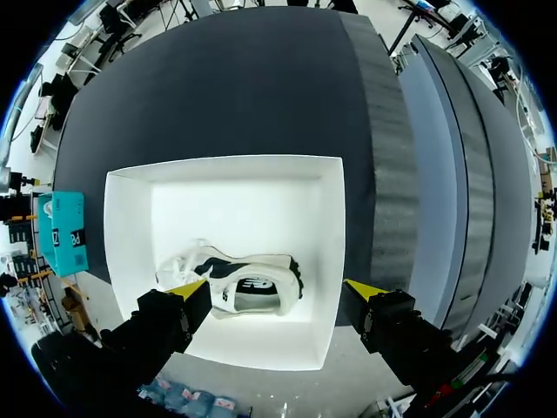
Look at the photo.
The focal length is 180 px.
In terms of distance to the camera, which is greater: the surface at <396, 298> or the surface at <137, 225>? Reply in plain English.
Between the surface at <396, 298> and the surface at <137, 225>, the one lying at greater depth is the surface at <137, 225>.

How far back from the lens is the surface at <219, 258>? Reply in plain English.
As far as I can tell, the surface at <219, 258> is 32.4 cm from the camera.

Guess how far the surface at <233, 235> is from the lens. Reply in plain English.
Along the camera's viewing axis, the surface at <233, 235> is 34.5 cm out.

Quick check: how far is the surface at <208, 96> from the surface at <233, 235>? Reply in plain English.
Measured in 3D, the distance from the surface at <208, 96> to the surface at <233, 235> is 32.5 cm.

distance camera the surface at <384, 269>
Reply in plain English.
In camera coordinates, the surface at <384, 269> has a depth of 33.1 cm.

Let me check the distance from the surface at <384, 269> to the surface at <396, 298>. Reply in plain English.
The real-world distance between the surface at <384, 269> and the surface at <396, 298> is approximately 32.2 cm.

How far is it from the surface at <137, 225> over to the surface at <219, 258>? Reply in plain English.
The direct distance between the surface at <137, 225> and the surface at <219, 258> works out to 19.7 cm.

